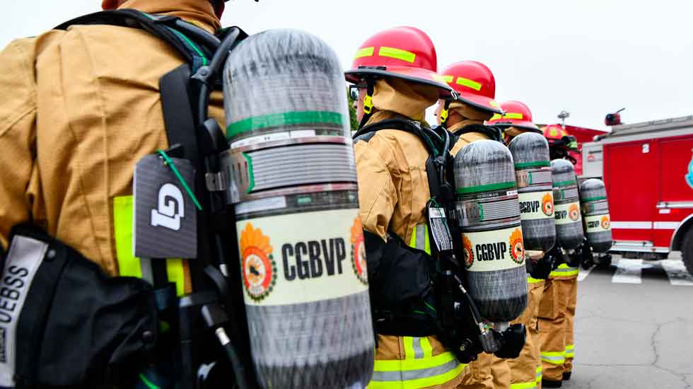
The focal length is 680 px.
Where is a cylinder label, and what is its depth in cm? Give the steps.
Location: (301, 257)
Edges: (240, 264), (365, 251)
Apparent size = sqrt((365 - 240)^2 + (264 - 251)^2) = 126 px
Actual size ≈ 18.4 cm
Distance from the camera = focal length * actual size / apparent size = 680 * 18.4 / 126 = 99.3 cm
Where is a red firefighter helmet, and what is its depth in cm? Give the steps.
Location: (398, 58)
Edges: (356, 55), (436, 62)
Apparent size = sqrt((436 - 356)^2 + (62 - 55)^2) = 80 px
Actual size ≈ 24.9 cm
Distance from the camera = focal length * actual size / apparent size = 680 * 24.9 / 80 = 211.7 cm
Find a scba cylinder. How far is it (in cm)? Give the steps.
Location: (491, 229)
Edges: (479, 141), (503, 321)
Apparent size = sqrt((503 - 479)^2 + (321 - 141)^2) = 182 px
Actual size ≈ 49.1 cm
Distance from the camera = focal length * actual size / apparent size = 680 * 49.1 / 182 = 183.5 cm
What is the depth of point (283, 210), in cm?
100.1
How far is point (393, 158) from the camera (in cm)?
174.1
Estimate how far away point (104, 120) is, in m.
1.006
